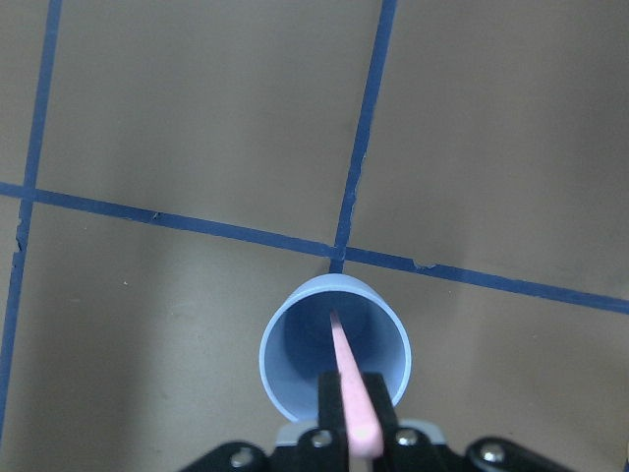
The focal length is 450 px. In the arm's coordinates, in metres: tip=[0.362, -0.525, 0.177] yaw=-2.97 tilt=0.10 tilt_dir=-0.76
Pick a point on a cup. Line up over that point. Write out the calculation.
Cup: at (370, 315)
Going straight down, the gripper lands at: (348, 313)
Error right in the image ~ 0.016 m
Error up in the image ~ -0.001 m
Image right, in the arm's axes = (cos(yaw), sin(yaw)) = (cos(-2.97), sin(-2.97)) = (-0.985, -0.171)
Image up, in the arm's axes = (-sin(yaw), cos(yaw)) = (0.171, -0.985)
Move = error right * image right + error up * image up = 0.016 * (-0.985, -0.171) + (-0.001) * (0.171, -0.985) = (-0.016, -0.002) m
Target = tip + move = (0.362, -0.525) + (-0.016, -0.002) = (0.346, -0.527) m
Distance to move = sqrt((-0.016)**2 + (-0.002)**2) = 0.016 m
Lined up already (within 0.02 m)? 0.016 < 0.02, so yes
